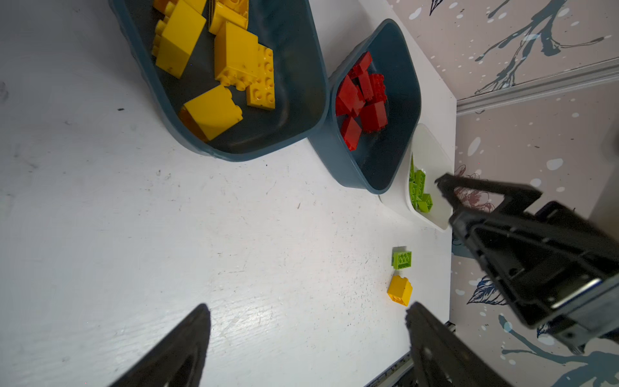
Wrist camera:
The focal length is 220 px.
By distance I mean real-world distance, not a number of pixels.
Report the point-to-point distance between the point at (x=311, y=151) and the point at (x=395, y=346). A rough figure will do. ~43 centimeters.
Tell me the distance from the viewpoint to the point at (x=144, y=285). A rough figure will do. ~18 centimeters.
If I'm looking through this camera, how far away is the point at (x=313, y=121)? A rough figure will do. ~23 centimeters.
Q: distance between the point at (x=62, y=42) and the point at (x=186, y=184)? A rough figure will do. ~12 centimeters.
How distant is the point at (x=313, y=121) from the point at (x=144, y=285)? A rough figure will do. ~21 centimeters.
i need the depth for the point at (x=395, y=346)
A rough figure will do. ~46 centimeters.
